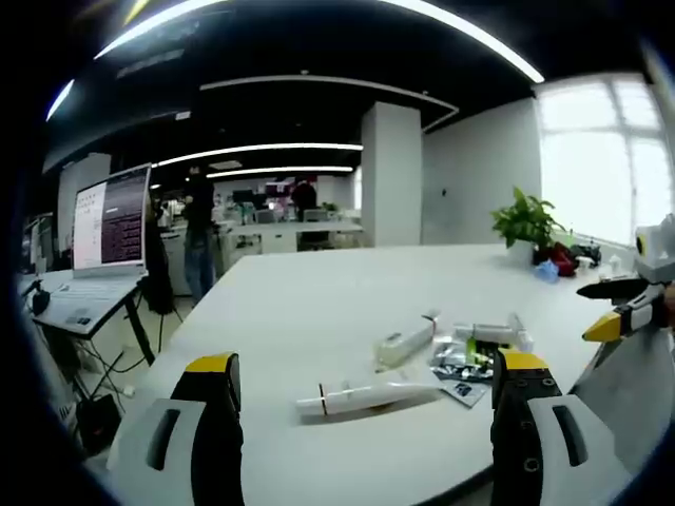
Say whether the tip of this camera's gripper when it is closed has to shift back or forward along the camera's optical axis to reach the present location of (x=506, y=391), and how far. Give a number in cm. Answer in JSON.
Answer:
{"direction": "back", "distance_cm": 6.1}

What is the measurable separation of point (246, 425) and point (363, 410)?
0.483 feet

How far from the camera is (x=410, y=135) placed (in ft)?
8.78

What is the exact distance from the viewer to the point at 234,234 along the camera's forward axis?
227.3 centimetres

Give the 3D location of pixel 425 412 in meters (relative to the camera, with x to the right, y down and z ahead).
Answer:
(0.082, 0.189, 0.221)

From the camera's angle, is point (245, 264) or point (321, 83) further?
point (321, 83)

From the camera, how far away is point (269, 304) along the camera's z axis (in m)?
0.53

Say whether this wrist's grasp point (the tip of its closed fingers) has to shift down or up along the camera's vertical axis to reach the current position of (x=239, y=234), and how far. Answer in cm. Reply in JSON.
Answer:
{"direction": "up", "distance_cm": 34.6}

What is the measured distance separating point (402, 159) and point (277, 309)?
2.79 metres

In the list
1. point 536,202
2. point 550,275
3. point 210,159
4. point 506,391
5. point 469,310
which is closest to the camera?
point 506,391

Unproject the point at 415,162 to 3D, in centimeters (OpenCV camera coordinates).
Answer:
(76.7, -134.2, 280.9)

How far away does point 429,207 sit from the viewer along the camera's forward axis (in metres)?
3.51

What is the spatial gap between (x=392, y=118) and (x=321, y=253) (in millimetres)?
2424

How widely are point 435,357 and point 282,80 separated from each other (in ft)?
10.08

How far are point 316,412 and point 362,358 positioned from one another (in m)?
0.14

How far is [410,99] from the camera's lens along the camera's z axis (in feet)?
8.21

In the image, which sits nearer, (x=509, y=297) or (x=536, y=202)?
(x=509, y=297)

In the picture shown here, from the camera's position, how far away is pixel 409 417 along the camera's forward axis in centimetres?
21.5

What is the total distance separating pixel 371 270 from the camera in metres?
0.84

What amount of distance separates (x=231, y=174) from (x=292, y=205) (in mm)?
2073

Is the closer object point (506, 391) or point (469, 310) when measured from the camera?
point (506, 391)

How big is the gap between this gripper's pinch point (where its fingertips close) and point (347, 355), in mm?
247

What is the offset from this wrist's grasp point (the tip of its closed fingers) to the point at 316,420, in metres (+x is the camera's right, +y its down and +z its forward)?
(-0.048, 0.140, 0.089)

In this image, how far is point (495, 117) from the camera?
2028mm

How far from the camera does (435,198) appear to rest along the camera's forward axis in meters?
3.37

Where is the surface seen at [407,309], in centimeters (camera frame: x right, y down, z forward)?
(11.5, 11.7, 51.6)

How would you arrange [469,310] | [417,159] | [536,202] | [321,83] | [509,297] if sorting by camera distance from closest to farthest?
[469,310], [509,297], [536,202], [321,83], [417,159]
